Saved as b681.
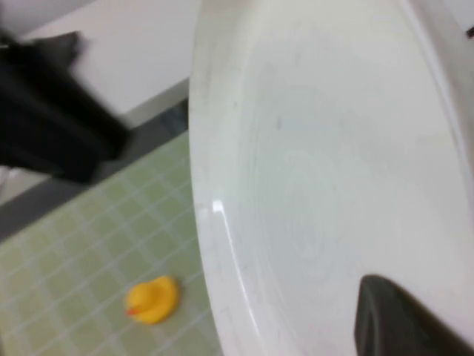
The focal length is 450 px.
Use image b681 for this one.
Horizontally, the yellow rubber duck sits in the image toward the left.
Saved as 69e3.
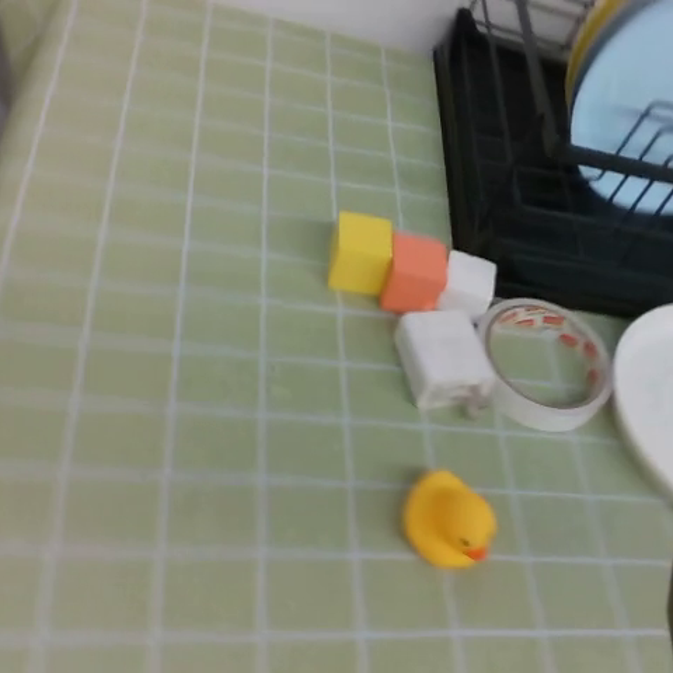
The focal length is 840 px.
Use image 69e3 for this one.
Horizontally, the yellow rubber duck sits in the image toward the right.
